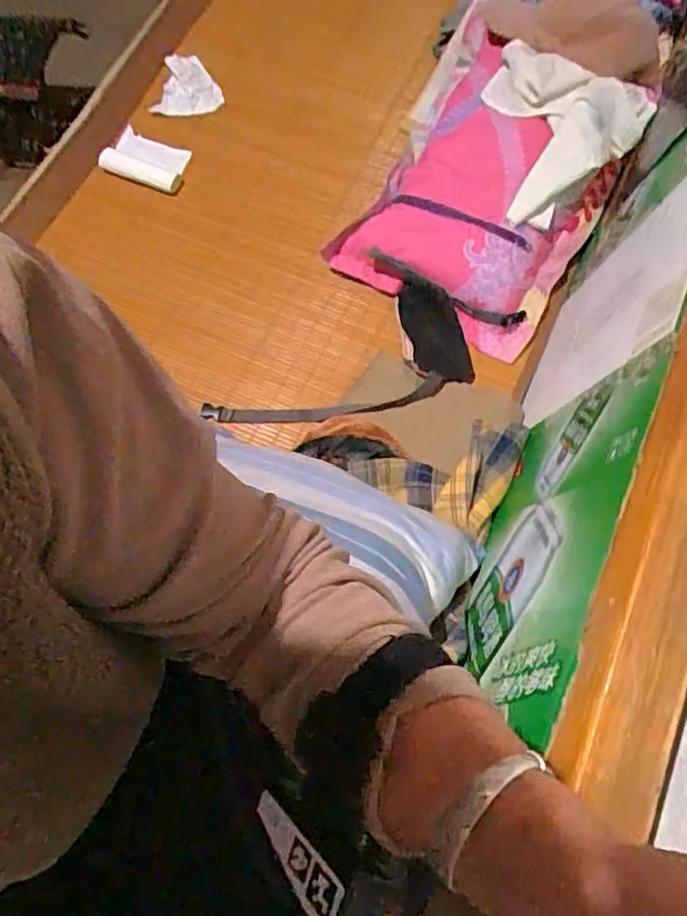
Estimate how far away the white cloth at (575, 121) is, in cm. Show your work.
Opposite edges: (575, 63), (514, 227)
Actual size ≈ 26.4 cm
Size in the image = √((575 - 514)² + (227 - 63)²) = 175 px
Focal length ≈ 620 px
Distance from the camera = focal length × actual size / size in the image = 620 × 26.4 / 175 = 93.5 cm
